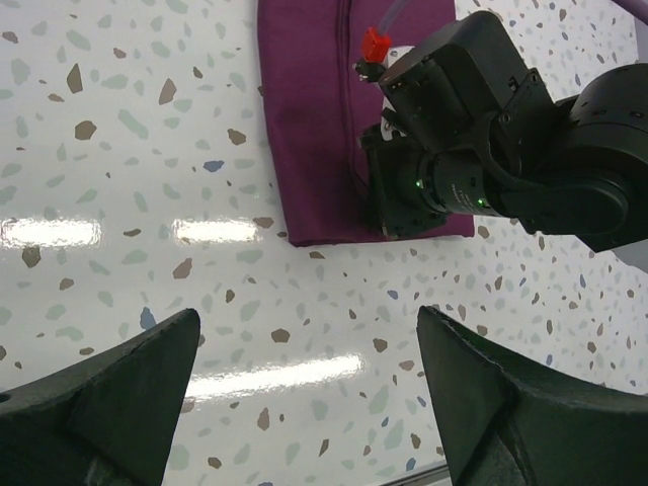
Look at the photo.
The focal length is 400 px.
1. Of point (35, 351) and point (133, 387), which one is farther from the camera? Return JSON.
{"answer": "point (35, 351)"}
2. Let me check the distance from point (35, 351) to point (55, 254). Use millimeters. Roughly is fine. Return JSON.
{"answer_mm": 78}
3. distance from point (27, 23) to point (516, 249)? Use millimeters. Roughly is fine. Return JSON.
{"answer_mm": 584}
